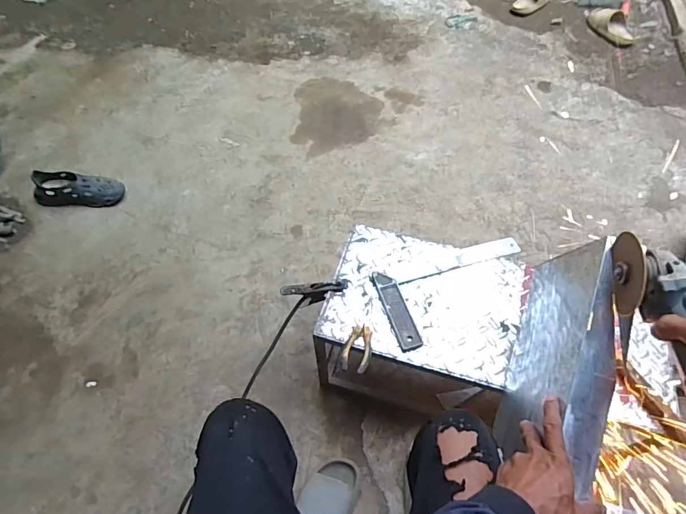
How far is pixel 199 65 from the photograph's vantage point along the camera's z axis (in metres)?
1.91

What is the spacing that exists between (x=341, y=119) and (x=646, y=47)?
1457 mm

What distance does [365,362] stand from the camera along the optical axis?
80.1 centimetres

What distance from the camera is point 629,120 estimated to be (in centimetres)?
166.6

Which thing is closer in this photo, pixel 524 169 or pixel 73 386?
pixel 73 386

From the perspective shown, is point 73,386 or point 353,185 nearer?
point 73,386

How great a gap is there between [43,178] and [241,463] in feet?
4.28

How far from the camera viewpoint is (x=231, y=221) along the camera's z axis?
1401 mm

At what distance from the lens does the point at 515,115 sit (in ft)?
5.57

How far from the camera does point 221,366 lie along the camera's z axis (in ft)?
3.60

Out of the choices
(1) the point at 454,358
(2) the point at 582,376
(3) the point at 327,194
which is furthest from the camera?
(3) the point at 327,194

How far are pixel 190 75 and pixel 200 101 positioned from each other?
8.37 inches

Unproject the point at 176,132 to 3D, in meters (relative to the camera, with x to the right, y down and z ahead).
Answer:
(-0.637, -0.477, 1.642)

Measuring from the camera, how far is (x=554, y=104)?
171.5cm

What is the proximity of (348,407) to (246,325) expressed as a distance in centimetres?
35.4

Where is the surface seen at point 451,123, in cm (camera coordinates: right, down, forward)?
(42.9, -52.7, 169.4)

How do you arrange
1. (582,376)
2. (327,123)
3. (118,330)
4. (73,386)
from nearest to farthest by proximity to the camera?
1. (582,376)
2. (73,386)
3. (118,330)
4. (327,123)

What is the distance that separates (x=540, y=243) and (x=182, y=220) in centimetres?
115.6

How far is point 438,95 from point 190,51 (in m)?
1.15

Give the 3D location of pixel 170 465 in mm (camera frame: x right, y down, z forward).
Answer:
(-387, 466, 961)

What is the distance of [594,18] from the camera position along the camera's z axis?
80.64 inches

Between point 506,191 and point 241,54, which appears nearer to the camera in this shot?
point 506,191

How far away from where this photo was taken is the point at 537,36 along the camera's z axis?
78.88 inches
